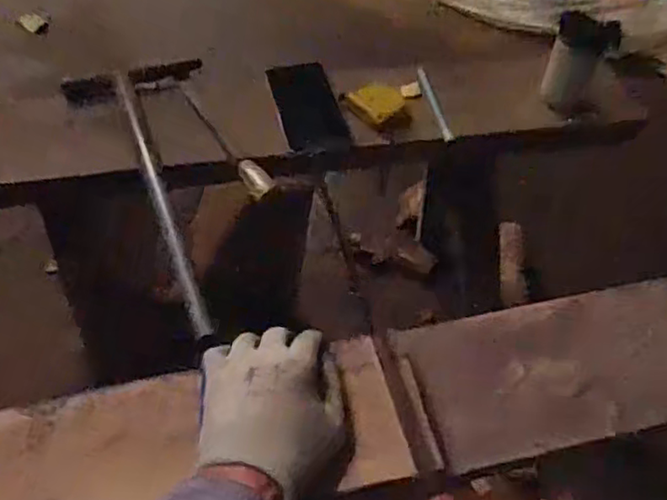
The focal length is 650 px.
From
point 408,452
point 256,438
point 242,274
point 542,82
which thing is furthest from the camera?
point 542,82

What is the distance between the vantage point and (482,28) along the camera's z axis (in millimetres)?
800

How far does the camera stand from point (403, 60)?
2.680 feet

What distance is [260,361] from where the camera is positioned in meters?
0.461

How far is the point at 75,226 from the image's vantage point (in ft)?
2.384

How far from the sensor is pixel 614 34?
29.34 inches

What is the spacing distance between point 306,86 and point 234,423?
47.7cm

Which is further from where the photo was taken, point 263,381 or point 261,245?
point 261,245

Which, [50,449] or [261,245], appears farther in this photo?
[261,245]

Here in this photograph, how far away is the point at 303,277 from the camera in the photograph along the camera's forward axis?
2.518 feet

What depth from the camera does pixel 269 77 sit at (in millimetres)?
780

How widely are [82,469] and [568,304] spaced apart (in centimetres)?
43.7

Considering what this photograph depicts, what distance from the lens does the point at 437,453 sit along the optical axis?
462 millimetres

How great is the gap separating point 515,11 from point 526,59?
0.059 m

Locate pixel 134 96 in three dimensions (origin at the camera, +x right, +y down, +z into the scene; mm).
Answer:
(-228, -176, 735)

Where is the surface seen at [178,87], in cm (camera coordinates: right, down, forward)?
(-18.2, -19.1, 75.1)

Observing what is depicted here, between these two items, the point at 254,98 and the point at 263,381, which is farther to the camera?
the point at 254,98

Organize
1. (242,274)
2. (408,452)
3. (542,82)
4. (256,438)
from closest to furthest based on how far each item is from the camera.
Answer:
(256,438) → (408,452) → (242,274) → (542,82)

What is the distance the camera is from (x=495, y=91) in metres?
0.821

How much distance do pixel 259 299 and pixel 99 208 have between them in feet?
0.702

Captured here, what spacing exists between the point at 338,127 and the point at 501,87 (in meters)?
0.221

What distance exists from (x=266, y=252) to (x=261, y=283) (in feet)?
0.115

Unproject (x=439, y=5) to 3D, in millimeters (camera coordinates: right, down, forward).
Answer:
(132, -306, 812)
